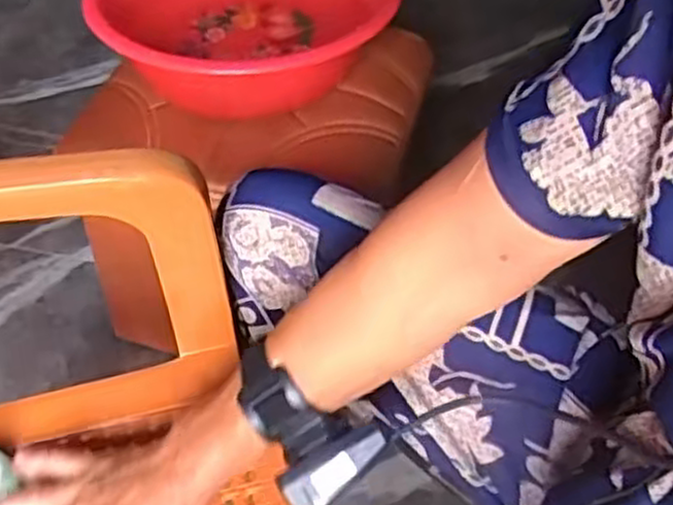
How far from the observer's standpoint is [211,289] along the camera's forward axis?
55.1 cm

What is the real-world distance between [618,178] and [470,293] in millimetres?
110

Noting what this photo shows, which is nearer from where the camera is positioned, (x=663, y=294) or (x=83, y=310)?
(x=663, y=294)

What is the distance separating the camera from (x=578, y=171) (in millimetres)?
332

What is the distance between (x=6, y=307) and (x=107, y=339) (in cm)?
15.7

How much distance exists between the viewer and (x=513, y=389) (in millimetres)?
512

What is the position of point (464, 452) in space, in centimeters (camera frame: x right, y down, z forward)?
(8.0, 12.8, 52.1)

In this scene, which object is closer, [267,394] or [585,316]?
[267,394]

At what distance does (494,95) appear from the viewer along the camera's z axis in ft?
4.849

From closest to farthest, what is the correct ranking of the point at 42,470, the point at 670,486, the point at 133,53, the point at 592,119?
the point at 592,119
the point at 670,486
the point at 42,470
the point at 133,53

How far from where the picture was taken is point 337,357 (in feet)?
1.436

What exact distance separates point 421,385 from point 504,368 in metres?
0.054

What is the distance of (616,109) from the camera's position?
30.7 cm

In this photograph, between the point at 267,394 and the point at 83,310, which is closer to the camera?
the point at 267,394

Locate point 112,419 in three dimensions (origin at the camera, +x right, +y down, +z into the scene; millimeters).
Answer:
(-162, 121, 556)

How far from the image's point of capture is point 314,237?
1.767ft

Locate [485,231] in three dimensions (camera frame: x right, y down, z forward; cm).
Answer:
(7.1, -1.1, 38.5)

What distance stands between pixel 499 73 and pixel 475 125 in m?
0.116

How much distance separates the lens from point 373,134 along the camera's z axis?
783 mm

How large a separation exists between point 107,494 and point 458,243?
262 mm

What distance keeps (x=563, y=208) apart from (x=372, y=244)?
11.1cm

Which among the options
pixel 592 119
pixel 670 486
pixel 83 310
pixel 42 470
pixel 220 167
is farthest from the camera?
pixel 83 310

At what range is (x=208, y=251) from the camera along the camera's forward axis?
1.745 ft
